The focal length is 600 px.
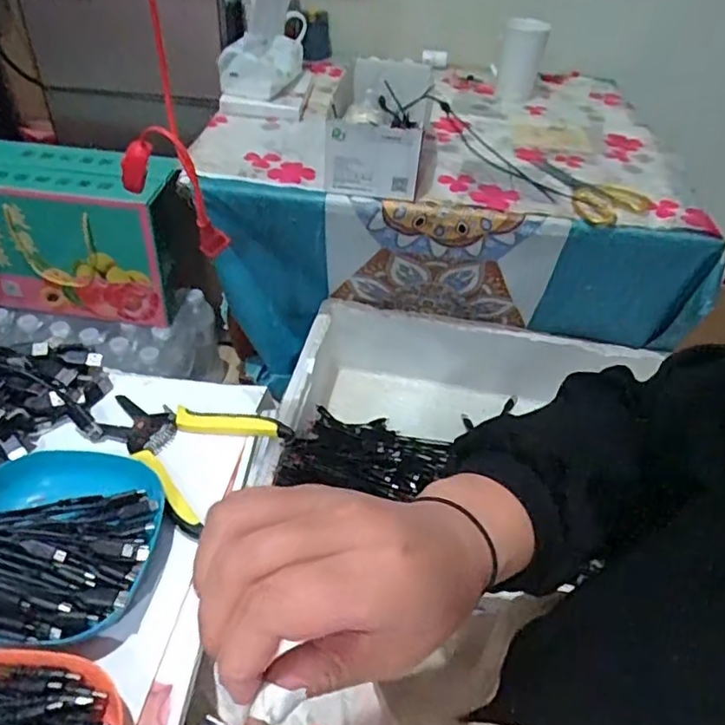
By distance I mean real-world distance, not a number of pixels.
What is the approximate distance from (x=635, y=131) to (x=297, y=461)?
0.786 metres

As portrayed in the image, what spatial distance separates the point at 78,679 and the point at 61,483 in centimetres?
14.6

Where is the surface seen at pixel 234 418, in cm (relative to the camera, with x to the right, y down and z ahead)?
(-10.7, 4.7, 50.2)

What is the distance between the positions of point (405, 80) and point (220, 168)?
0.295m

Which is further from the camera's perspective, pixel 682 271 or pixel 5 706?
pixel 682 271

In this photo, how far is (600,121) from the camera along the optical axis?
1.023 metres

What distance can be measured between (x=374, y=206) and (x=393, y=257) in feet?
0.306

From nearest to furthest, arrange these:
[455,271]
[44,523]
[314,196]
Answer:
[44,523], [314,196], [455,271]

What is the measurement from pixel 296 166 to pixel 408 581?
71.2 centimetres

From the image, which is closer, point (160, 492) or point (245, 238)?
point (160, 492)

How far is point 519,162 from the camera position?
2.831 ft

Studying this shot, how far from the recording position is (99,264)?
3.055ft

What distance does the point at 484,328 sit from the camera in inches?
37.52

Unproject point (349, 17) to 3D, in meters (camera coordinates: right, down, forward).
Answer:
(-0.023, -0.630, 1.102)

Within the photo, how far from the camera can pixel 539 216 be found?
781mm

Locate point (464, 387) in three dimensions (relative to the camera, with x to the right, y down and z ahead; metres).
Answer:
(0.173, 0.042, 1.032)

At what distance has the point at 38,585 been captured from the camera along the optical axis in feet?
1.202

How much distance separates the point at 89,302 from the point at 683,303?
0.910 meters

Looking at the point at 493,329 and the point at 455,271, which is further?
the point at 493,329

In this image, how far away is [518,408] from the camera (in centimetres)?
102.0

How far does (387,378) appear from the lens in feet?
3.398

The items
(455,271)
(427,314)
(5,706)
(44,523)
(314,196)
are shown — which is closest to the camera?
(5,706)

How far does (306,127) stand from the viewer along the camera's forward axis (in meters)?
0.907
